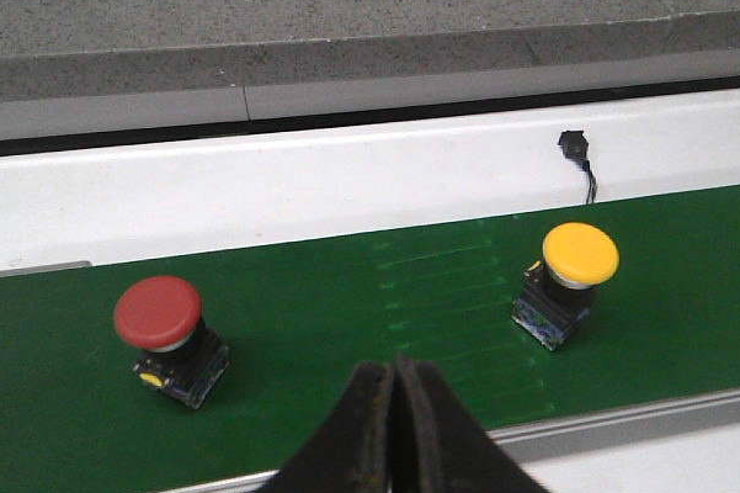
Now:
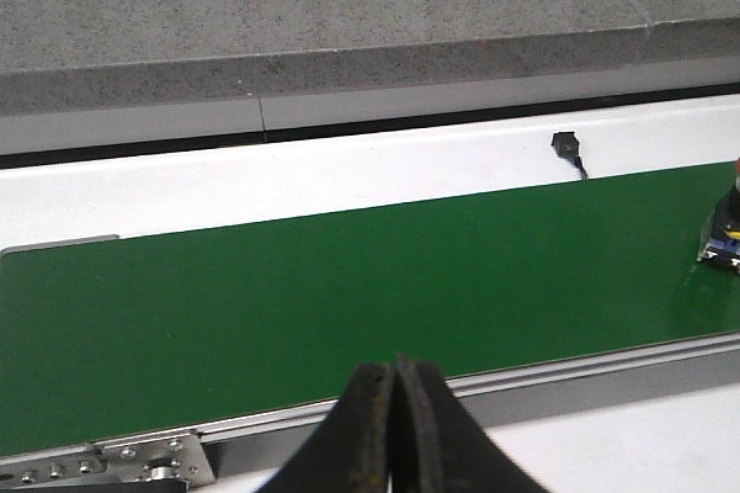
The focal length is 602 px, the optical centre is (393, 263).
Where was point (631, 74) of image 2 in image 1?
[647, 66]
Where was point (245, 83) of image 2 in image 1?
[228, 73]
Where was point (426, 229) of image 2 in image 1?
[425, 258]
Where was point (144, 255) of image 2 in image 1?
[117, 286]
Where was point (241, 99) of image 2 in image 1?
[224, 89]
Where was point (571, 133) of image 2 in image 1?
[580, 133]
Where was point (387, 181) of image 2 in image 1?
[382, 183]
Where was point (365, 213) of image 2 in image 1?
[359, 238]
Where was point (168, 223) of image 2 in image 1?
[145, 229]
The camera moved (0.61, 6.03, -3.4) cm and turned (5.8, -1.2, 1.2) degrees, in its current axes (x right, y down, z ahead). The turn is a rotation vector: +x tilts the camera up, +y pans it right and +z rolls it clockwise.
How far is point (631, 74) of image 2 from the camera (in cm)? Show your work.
Match in image 1: (647, 66)
Lens distortion: small
With the camera's turn undone = (647, 66) rotated by (-5.8, 1.2, -1.2) degrees = (651, 125)
Disparity in y = 125 - 74 = 51 px
Pixels from centre = 125 - 263 = -138 px
Depth = (focal length · move down - pixels from centre · move ahead) / disparity = (602 · 6.03 - (-138) · (-3.4)) / 51 = (3630.06 - 469.2) / 51 = 3160.86 / 51 = 62.0 cm
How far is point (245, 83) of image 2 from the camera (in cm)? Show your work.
Match in image 1: (228, 73)
Lens distortion: small
With the camera's turn undone = (228, 73) rotated by (-5.8, 1.2, -1.2) degrees = (242, 142)
Disparity in y = 142 - 83 = 59 px
Pixels from centre = 142 - 263 = -121 px
Depth = (focal length · move down - pixels from centre · move ahead) / disparity = (602 · 6.03 - (-121) · (-3.4)) / 59 = (3630.06 - 411.4) / 59 = 3218.66 / 59 = 54.6 cm
